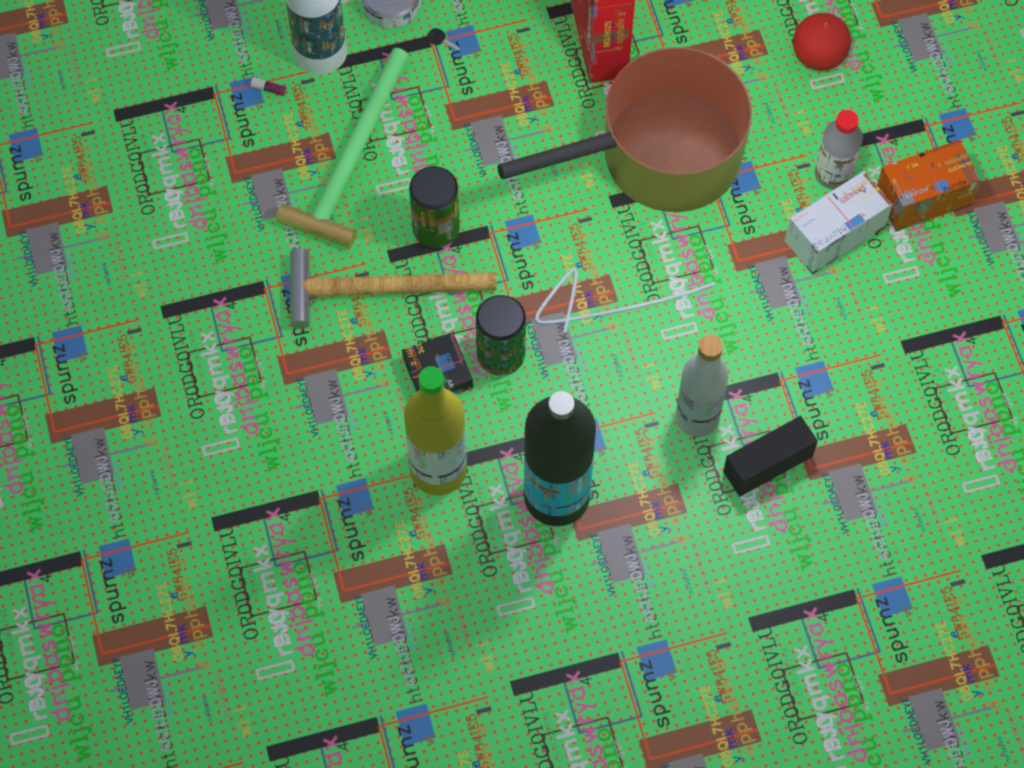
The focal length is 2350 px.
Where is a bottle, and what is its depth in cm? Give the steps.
Pixel: (435, 436)
Edges: (406, 432), (464, 429)
Apparent size = sqrt((464 - 406)^2 + (432 - 429)^2) = 58 px
Real size ≈ 7.4 cm
Distance = focal length * real size / apparent size = 2350 * 7.4 / 58 = 299.8 cm
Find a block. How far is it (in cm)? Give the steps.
Pixel: (770, 456)
Edges: (728, 479), (812, 432)
Apparent size = sqrt((812 - 728)^2 + (479 - 432)^2) = 96 px
Real size ≈ 12.5 cm
Distance = focal length * real size / apparent size = 2350 * 12.5 / 96 = 306.0 cm
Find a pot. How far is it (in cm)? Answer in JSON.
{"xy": [666, 131], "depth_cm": 331.6}
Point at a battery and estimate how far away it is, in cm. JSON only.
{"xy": [268, 86], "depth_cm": 333.4}
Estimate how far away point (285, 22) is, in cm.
339.2
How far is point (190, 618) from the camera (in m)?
3.034
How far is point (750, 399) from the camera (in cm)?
315.7
